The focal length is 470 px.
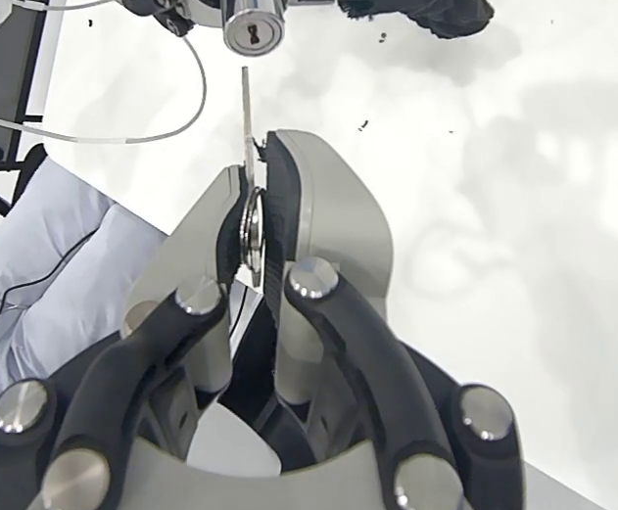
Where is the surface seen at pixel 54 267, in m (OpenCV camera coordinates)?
(-0.448, 0.026, 0.801)

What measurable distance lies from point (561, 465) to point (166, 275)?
43.4 centimetres

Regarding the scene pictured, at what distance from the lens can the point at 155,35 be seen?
1.712 feet

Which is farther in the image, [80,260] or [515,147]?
[80,260]

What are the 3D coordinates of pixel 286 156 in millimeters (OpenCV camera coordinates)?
(-6, -23, 110)

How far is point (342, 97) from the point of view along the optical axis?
1.440ft

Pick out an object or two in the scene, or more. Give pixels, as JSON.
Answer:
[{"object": "keyhole", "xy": [252, 35]}, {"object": "key", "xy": [246, 109]}]

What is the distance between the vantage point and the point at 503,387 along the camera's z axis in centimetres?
43.1

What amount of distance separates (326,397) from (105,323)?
735 millimetres

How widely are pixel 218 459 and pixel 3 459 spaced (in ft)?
1.617

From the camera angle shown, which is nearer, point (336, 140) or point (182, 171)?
point (336, 140)

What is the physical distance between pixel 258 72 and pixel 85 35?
29.0cm

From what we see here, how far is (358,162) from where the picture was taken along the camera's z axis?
1.465 ft

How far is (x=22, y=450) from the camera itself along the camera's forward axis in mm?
67

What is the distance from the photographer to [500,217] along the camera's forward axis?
402mm

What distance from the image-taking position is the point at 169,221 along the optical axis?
1.863ft

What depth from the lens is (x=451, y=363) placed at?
1.469 feet

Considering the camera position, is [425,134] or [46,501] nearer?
[46,501]
